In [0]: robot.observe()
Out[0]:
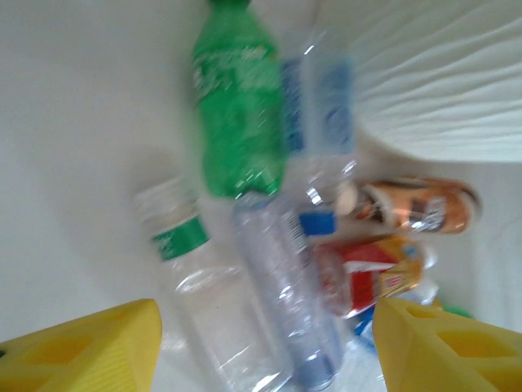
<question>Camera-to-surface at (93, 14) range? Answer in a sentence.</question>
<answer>The surface at (93, 14) has a depth from the camera of 21.6 cm.</answer>
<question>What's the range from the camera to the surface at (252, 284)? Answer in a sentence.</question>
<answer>Measured from the camera, the surface at (252, 284) is 27.8 cm away.</answer>
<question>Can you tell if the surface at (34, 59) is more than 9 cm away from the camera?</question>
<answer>Yes.</answer>
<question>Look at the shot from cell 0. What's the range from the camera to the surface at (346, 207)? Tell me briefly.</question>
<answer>The scene depth at the surface at (346, 207) is 28.5 cm.</answer>
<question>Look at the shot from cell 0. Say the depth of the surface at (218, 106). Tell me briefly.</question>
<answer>The scene depth at the surface at (218, 106) is 21.0 cm.</answer>
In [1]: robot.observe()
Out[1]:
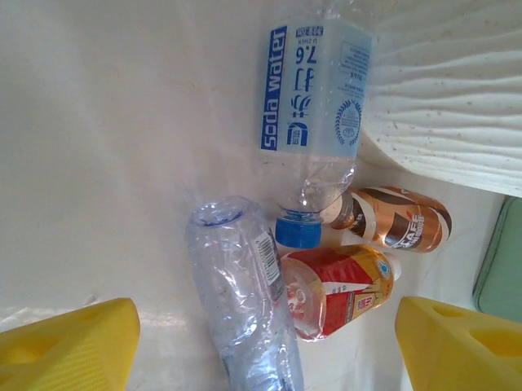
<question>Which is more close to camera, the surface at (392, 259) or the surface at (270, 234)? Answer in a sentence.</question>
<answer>Between the surface at (392, 259) and the surface at (270, 234), the one that comes first in depth is the surface at (270, 234).</answer>
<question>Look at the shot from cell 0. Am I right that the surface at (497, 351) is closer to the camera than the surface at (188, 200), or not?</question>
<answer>Yes.</answer>
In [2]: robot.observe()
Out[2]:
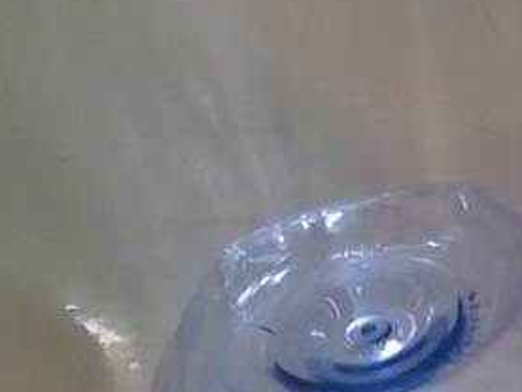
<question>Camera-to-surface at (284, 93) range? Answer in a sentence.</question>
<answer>Measured from the camera, the surface at (284, 93) is 9.5 cm away.</answer>
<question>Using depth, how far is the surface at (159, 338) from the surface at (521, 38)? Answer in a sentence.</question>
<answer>The 3D distance between the surface at (159, 338) and the surface at (521, 38) comes to 6.5 cm.</answer>
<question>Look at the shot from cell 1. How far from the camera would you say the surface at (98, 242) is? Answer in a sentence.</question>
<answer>Seen from the camera, the surface at (98, 242) lies at a depth of 17.5 cm.</answer>
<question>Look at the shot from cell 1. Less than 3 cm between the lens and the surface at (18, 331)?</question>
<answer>No.</answer>
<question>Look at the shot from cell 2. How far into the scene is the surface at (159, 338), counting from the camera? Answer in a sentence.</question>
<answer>The surface at (159, 338) has a depth from the camera of 10.2 cm.</answer>
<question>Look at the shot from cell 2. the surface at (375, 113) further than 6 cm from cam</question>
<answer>Yes.</answer>
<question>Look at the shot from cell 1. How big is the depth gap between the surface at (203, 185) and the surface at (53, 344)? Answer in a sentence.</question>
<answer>Along the optical axis, the surface at (203, 185) lies beyond the surface at (53, 344) by 13.9 cm.</answer>
